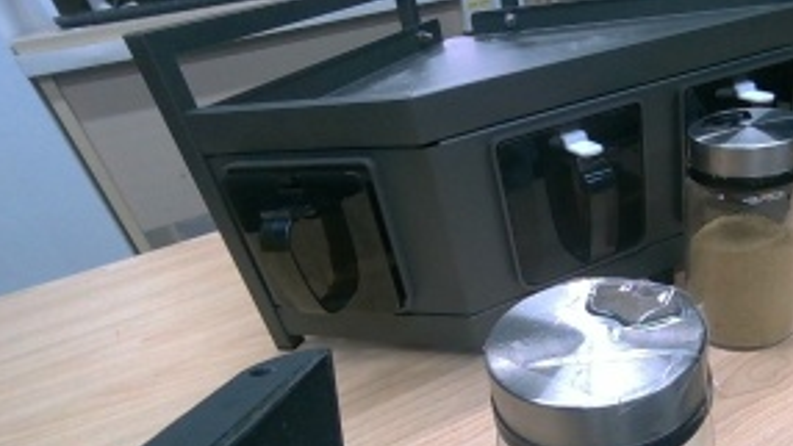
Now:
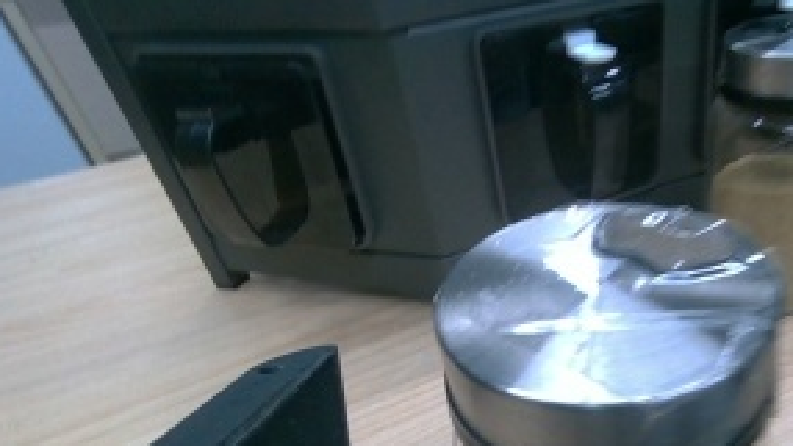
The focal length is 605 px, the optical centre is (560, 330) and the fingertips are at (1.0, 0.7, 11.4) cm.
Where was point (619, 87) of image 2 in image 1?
[607, 173]
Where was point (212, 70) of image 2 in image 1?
[286, 178]
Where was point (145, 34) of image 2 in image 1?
[233, 154]
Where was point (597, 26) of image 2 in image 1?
[587, 127]
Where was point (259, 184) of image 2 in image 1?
[320, 263]
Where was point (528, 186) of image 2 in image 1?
[538, 256]
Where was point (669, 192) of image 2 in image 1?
[655, 251]
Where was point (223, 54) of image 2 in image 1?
[295, 166]
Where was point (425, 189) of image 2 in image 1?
[455, 262]
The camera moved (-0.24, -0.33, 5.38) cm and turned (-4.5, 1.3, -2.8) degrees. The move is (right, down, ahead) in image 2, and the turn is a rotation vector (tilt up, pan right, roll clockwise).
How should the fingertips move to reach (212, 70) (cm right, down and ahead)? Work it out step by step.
Match in image 1: (286, 178)
Lens distortion: small
Corrected for the turn = (286, 178) rotated by (4.5, -1.3, 2.8) degrees = (272, 110)
Parallax in x = 272 − 212 = 60 px
Pixels from centre = 272 − 560 = -288 px
Depth = (focal length × move right − pixels from centre × move ahead) ÷ parallax = (605 × (-0.24) − (-288) × 5.38) ÷ 60 = (-145.2 − (-1549.44)) ÷ 60 = 1404.24 ÷ 60 = 23.4 cm
Right of the camera ≈ -13.7 cm
Down from the camera ≈ -10.2 cm
Offset = (right, down, depth) − fingertips = (-13.7, -10.2, 23.4) − (1.0, 0.7, 11.4) = (-14.7, -10.9, 12.0) cm
Would closing now pinch that exact spot? no
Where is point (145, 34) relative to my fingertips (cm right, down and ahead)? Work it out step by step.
Match in image 1: (233, 154)
Lens distortion: small
Corrected for the turn = (233, 154) rotated by (4.5, -1.3, 2.8) degrees = (216, 82)
Parallax in x = 216 − 145 = 71 px
Pixels from centre = 216 − 560 = -344 px
Depth = (focal length × move right − pixels from centre × move ahead) ÷ parallax = (605 × (-0.24) − (-344) × 5.38) ÷ 71 = (-145.2 − (-1850.72)) ÷ 71 = 1705.52 ÷ 71 = 24.0 cm
Right of the camera ≈ -16.7 cm
Down from the camera ≈ -11.9 cm
Offset = (right, down, depth) − fingertips = (-16.7, -11.9, 24.0) − (1.0, 0.7, 11.4) = (-17.7, -12.6, 12.6) cm
Would closing now pinch that exact spot? no
